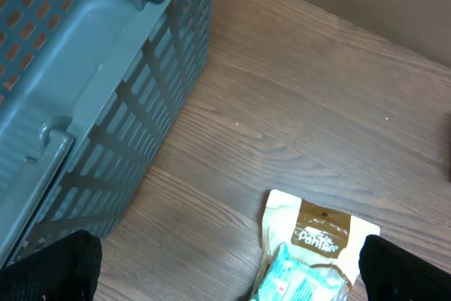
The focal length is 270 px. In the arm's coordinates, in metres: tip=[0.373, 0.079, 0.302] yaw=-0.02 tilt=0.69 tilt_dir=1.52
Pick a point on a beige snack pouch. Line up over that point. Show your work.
Beige snack pouch: pixel (321, 234)
Going straight down, the gripper lands at: (219, 222)
Offset right in the picture ≈ 0.134 m
Offset up in the picture ≈ -0.012 m
Picture right, in the arm's axes = (cos(yaw), sin(yaw)) = (cos(-0.02), sin(-0.02)) = (1.000, -0.020)
Picture up, in the arm's axes = (-sin(yaw), cos(yaw)) = (0.020, 1.000)
Move = offset right × picture right + offset up × picture up = 0.134 × (1.000, -0.020) + (-0.012) × (0.020, 1.000) = (0.134, -0.015) m
Goal = tip + move = (0.373, 0.079) + (0.134, -0.015) = (0.507, 0.064) m
Distance to move = √(0.134² + (-0.015)²) = 0.135 m
Lined up before the move (within 0.02 m)? 0.135 ≥ 0.02, so no
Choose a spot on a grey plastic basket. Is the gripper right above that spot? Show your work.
Grey plastic basket: pixel (80, 69)
Going straight down, the gripper lands at: (219, 222)
Offset right in the picture ≈ -0.226 m
Offset up in the picture ≈ 0.232 m
Picture right, in the arm's axes = (cos(yaw), sin(yaw)) = (cos(-0.02), sin(-0.02)) = (1.000, -0.020)
Picture up, in the arm's axes = (-sin(yaw), cos(yaw)) = (0.020, 1.000)
Move = offset right × picture right + offset up × picture up = -0.226 × (1.000, -0.020) + 0.232 × (0.020, 1.000) = (-0.221, 0.237) m
Goal = tip + move = (0.373, 0.079) + (-0.221, 0.237) = (0.152, 0.316) m
Distance to move = √((-0.221)² + 0.237²) = 0.324 m
Lined up (within 0.02 m)? 0.324 ≥ 0.02, so no
